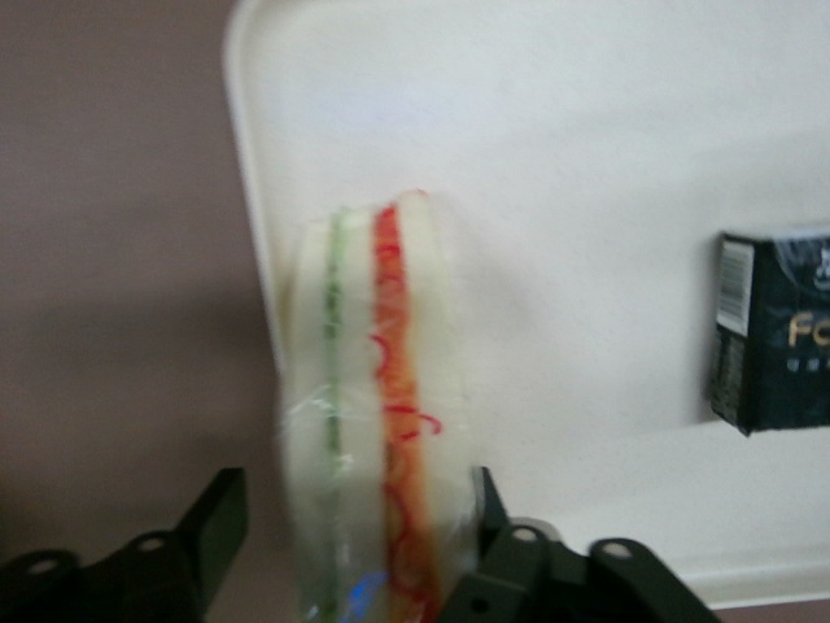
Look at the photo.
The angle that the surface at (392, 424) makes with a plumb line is 58°.
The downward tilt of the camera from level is 77°.
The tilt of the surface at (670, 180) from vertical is 90°.
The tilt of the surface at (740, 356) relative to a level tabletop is 90°.
